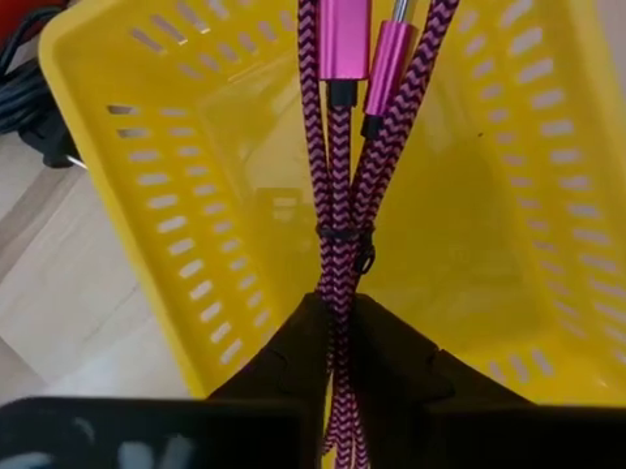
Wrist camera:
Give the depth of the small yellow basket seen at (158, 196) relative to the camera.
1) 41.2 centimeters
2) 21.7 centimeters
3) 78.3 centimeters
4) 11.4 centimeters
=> 4
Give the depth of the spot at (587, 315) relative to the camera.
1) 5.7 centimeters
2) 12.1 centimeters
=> 2
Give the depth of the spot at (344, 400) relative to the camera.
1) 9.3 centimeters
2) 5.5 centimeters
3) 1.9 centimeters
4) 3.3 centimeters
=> 1
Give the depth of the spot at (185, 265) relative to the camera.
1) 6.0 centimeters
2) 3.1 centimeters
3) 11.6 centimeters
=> 3
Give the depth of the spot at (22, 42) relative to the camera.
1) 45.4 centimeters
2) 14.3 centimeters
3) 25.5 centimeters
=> 2
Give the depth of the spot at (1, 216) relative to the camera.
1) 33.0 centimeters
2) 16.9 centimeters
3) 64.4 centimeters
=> 2
